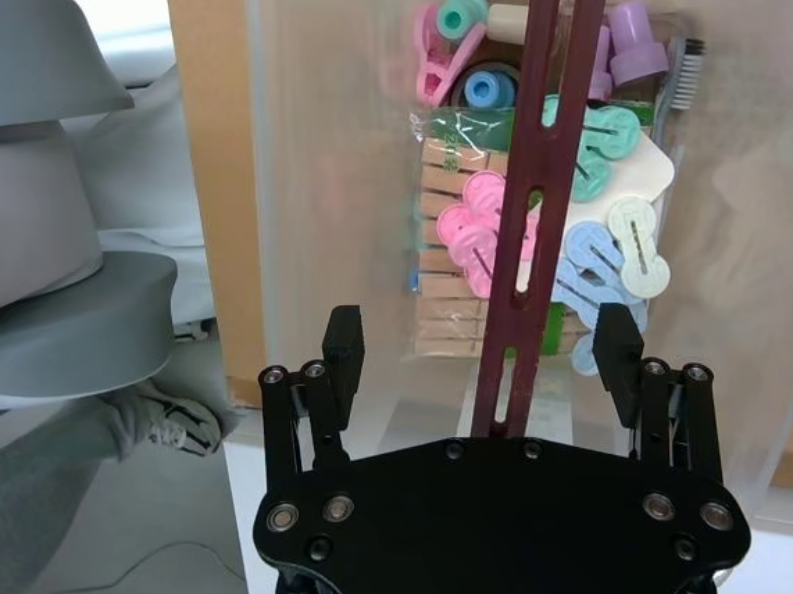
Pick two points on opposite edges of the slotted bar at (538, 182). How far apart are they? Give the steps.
Real size ≈ 1.7 cm
Edges: (506, 177), (569, 188)
Apparent size = √((569 - 506)² + (188 - 177)²) = 64 px
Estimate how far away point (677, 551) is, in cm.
10.1
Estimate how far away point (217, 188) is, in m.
0.376
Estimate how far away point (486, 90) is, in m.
0.272
